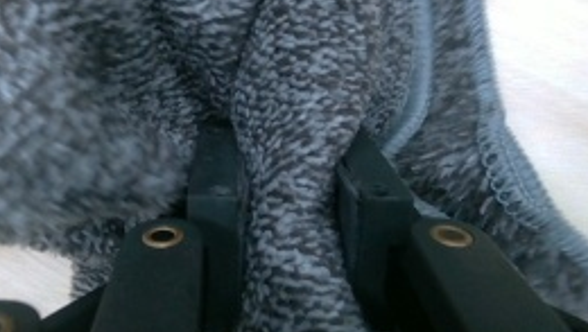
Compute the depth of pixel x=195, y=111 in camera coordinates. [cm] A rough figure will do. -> That's 9 centimeters.
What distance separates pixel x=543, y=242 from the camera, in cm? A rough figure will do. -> Around 10 centimeters.
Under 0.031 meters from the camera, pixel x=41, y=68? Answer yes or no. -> No
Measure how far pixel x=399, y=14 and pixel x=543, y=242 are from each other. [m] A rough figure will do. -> Roughly 0.05 meters.
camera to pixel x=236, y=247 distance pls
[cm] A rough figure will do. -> That's 7 centimeters.
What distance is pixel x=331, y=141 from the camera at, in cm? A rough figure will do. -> The camera is 8 centimeters from pixel x=331, y=141.
